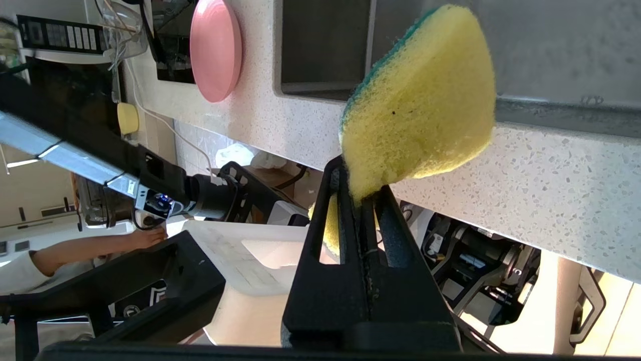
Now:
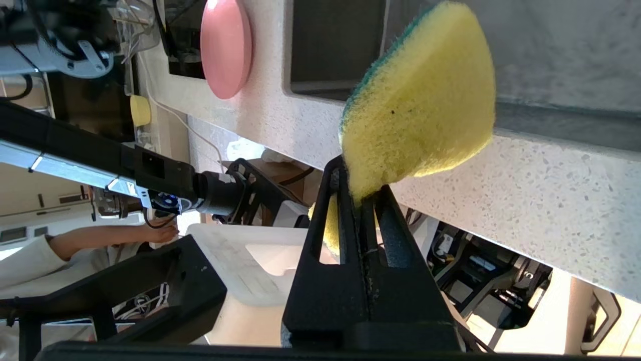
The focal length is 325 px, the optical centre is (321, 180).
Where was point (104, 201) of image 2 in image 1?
[91, 210]
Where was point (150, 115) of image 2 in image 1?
[138, 122]
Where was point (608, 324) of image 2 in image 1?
[594, 315]
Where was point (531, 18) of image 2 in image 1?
[510, 18]
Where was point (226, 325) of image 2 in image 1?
[225, 316]
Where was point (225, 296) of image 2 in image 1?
[223, 287]
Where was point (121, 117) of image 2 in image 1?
[108, 126]
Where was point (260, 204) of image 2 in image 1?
[252, 206]
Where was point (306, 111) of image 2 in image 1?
[297, 110]
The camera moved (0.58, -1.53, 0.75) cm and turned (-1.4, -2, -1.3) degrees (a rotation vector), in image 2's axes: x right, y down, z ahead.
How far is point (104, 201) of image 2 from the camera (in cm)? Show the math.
Match in image 1: (91, 210)
Lens distortion: small
Corrected for the turn = (91, 210) rotated by (1.4, 2, 1.3) degrees = (107, 196)
Shift in y = 196 - 201 = -5 px, too small to triangulate
Depth by eye ≈ 122.0 cm
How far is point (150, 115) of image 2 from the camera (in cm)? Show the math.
Match in image 1: (138, 122)
Lens distortion: small
Corrected for the turn = (138, 122) rotated by (1.4, 2, 1.3) degrees = (153, 111)
Shift in y = 111 - 115 = -4 px, too small to triangulate
Depth by eye ≈ 128.1 cm
